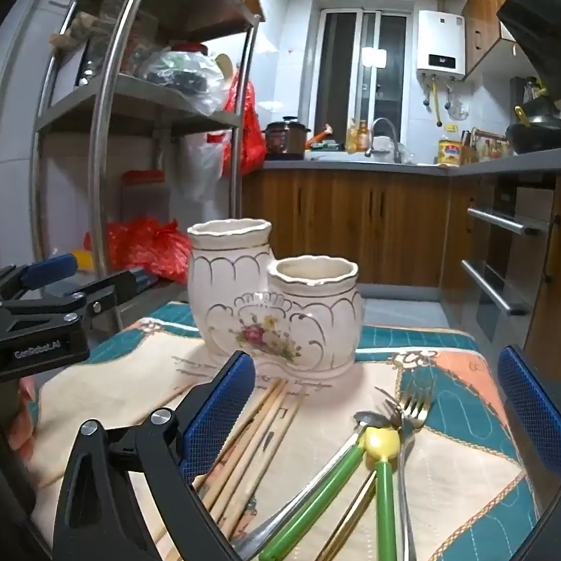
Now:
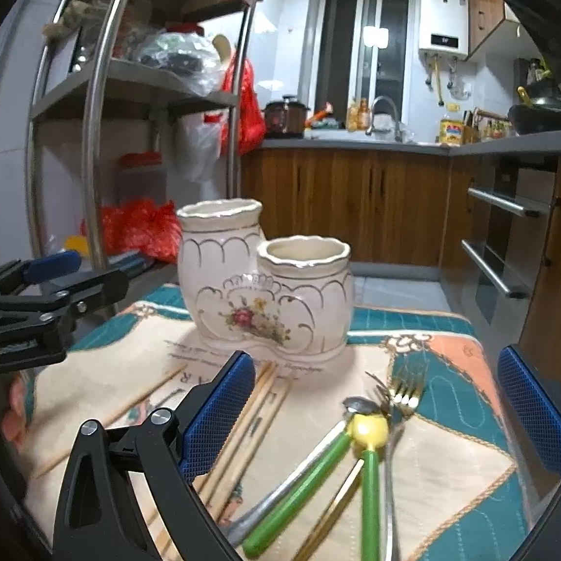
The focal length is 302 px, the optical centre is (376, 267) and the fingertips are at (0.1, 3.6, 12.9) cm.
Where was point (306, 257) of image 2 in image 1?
[316, 275]
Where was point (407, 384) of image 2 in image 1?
[416, 398]
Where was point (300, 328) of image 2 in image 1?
[311, 344]
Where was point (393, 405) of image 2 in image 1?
[404, 417]
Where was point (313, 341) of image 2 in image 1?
[323, 358]
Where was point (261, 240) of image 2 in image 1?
[270, 259]
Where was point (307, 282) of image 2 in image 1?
[317, 300]
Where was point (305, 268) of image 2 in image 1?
[316, 286]
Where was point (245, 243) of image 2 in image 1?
[255, 262]
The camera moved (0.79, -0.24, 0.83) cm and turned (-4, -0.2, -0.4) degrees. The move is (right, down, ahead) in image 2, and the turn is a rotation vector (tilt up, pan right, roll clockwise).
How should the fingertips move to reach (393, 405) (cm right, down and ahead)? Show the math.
In image 1: (404, 417)
Lens distortion: too large to triangulate
Depth ≈ 21.1 cm
Right of the camera ≈ 1.3 cm
Down from the camera ≈ 10.4 cm
Offset = (right, down, depth) - fingertips = (1.3, 10.4, 21.1) - (0.1, 3.6, 12.9) = (1.2, 6.8, 8.2) cm
Between the fingers? no
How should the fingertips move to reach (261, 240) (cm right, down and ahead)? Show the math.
In image 1: (270, 259)
Lens distortion: too large to triangulate
Depth ≈ 25.7 cm
Right of the camera ≈ -10.4 cm
Down from the camera ≈ -2.5 cm
Offset = (right, down, depth) - fingertips = (-10.4, -2.5, 25.7) - (0.1, 3.6, 12.9) = (-10.5, -6.1, 12.8) cm
Between the fingers? no
